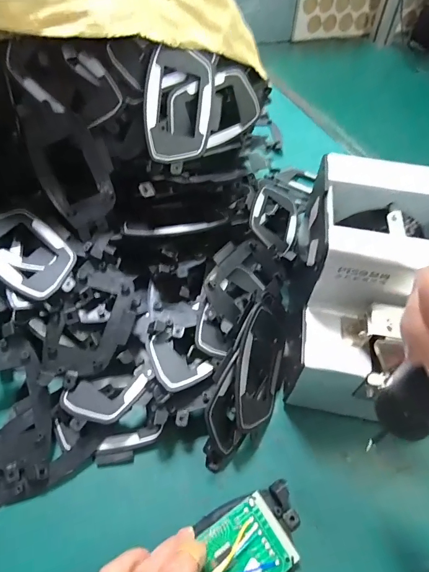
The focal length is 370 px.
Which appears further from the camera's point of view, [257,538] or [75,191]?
[75,191]

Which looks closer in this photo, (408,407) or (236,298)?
(408,407)

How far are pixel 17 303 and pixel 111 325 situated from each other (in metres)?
0.081

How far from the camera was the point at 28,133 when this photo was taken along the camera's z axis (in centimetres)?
32.5

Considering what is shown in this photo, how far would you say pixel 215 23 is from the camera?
33.1cm

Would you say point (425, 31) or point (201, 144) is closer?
point (201, 144)

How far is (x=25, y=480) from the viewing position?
0.281 meters

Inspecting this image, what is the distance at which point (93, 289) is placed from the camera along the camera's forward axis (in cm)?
32.8

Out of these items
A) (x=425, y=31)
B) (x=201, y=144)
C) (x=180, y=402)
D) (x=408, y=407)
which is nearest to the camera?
(x=408, y=407)

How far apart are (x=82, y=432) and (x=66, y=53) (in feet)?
0.977

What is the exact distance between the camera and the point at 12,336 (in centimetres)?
31.6

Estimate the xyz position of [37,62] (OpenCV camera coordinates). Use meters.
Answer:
(-0.149, -0.187, 0.310)

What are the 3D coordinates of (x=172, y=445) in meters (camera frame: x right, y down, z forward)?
(-0.035, 0.132, 0.306)

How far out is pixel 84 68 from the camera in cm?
31.8

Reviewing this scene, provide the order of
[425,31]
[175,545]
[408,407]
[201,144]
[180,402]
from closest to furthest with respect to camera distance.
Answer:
1. [408,407]
2. [175,545]
3. [180,402]
4. [201,144]
5. [425,31]

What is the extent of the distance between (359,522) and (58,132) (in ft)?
1.320

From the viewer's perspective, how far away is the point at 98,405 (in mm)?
297

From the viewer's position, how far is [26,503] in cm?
27.6

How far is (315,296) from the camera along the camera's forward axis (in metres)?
0.289

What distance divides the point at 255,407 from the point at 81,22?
33.5cm

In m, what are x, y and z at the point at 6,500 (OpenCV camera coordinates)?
(-0.155, 0.160, 0.275)

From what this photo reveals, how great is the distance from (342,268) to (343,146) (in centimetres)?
43.6

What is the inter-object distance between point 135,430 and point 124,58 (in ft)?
1.038
